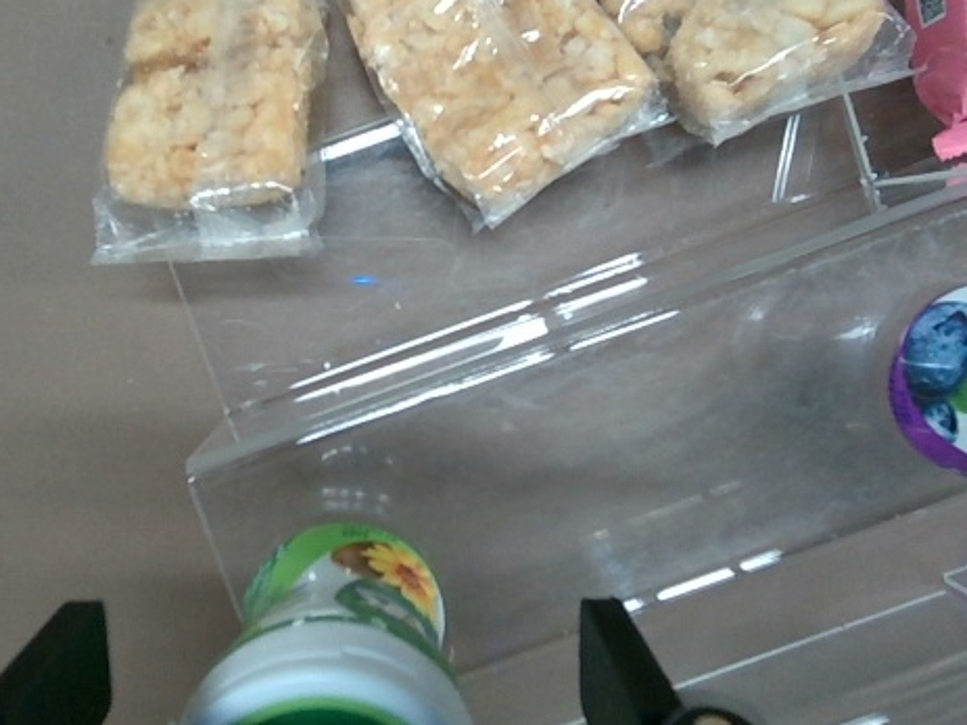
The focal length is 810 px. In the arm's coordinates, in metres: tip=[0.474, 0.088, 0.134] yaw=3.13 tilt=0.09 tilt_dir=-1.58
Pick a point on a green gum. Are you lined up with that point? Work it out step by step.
Green gum: at (320, 719)
Where the gripper would land: (351, 607)
Error right in the picture ≈ -0.002 m
Error up in the picture ≈ -0.006 m
Picture right, in the arm's axes = (cos(yaw), sin(yaw)) = (cos(3.13), sin(3.13)) = (-1.000, 0.012)
Picture up, in the arm's axes = (-sin(yaw), cos(yaw)) = (-0.012, -1.000)
Move = error right × picture right + error up × picture up = -0.002 × (-1.000, 0.012) + (-0.006) × (-0.012, -1.000) = (0.002, 0.006) m
Goal = tip + move = (0.474, 0.088) + (0.002, 0.006) = (0.476, 0.094) m
Distance to move = √(0.002² + 0.006²) = 0.006 m
Lined up (within 0.02 m)? 0.006 < 0.02, so yes
